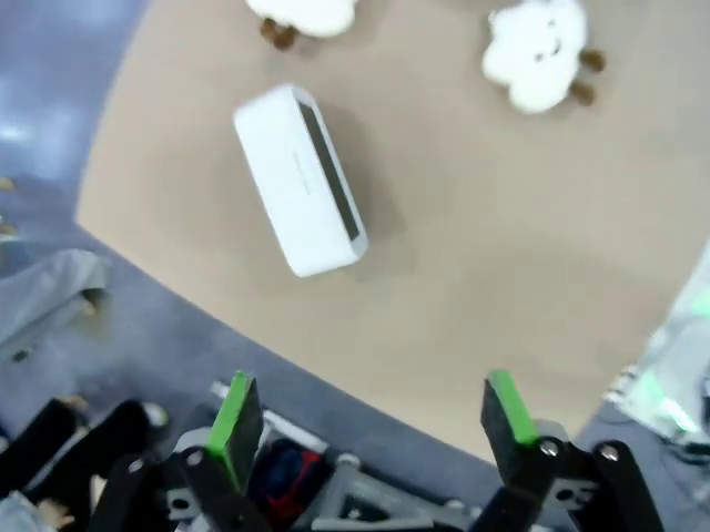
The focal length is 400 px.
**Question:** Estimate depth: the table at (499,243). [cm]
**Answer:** 31.3cm

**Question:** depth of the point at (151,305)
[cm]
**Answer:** 149.5cm

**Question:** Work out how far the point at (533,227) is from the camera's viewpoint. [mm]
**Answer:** 305mm

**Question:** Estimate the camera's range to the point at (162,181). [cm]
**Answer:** 35.5cm

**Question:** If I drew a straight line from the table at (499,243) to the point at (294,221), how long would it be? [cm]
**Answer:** 16.5cm

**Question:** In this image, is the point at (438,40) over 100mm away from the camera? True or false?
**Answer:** true

